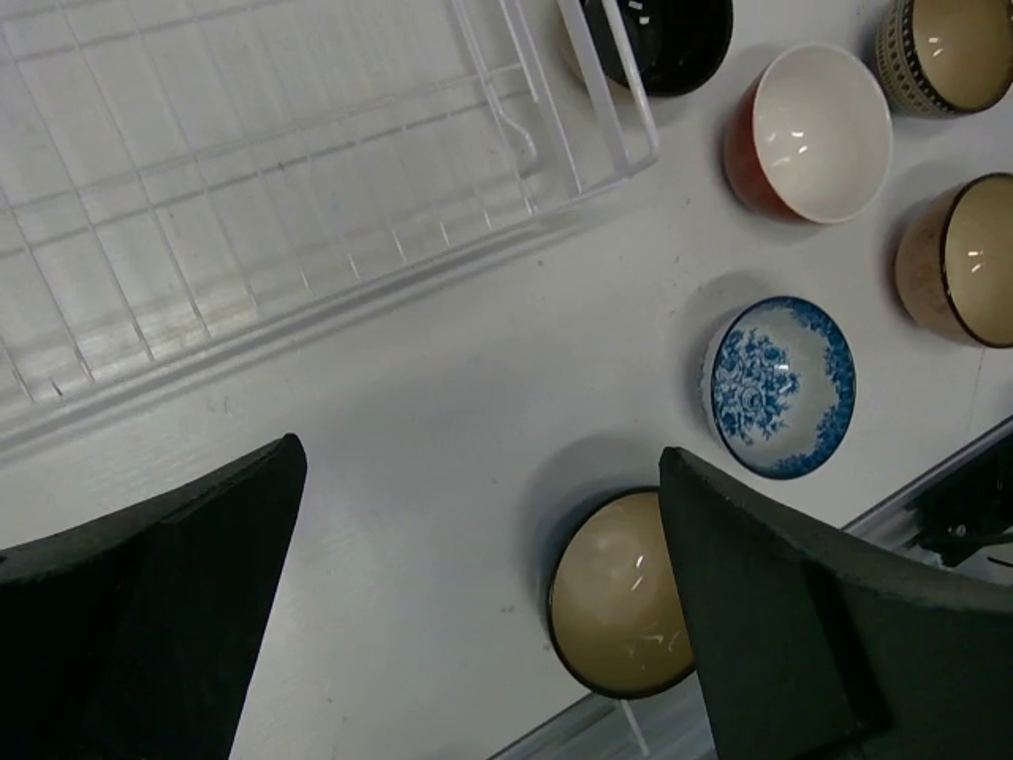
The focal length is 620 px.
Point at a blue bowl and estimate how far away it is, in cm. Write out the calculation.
Location: (779, 368)
Edges: (729, 325), (835, 449)
Size in the image = sqrt((835 - 729)**2 + (449 - 325)**2) = 163 px
Actual size ~ 10.9 cm
Depth = focal length * actual size / size in the image = 620 * 10.9 / 163 = 41.5 cm
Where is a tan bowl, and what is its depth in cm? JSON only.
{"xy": [972, 296], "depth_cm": 50.6}
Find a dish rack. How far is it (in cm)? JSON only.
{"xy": [230, 170], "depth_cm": 33.9}
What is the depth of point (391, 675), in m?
0.375
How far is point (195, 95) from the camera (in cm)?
33.3
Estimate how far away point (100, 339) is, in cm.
32.1
